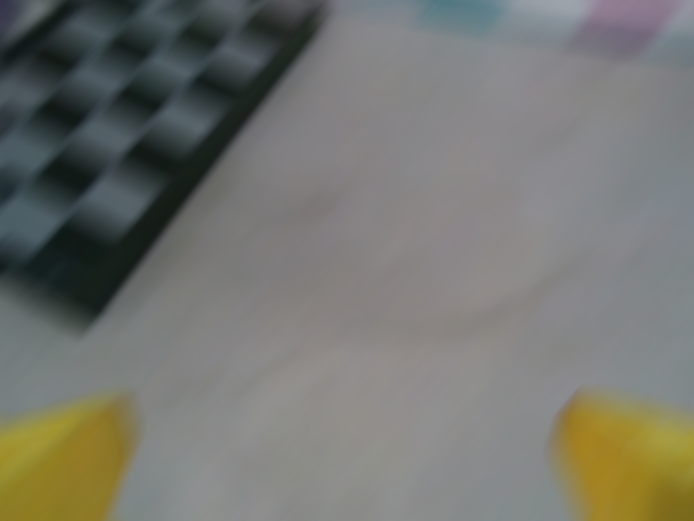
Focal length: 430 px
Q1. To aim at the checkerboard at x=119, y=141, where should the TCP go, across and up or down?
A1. Left by 0.160 metres, then up by 0.016 metres.

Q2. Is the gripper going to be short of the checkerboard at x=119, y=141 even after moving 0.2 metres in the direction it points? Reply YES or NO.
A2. YES.

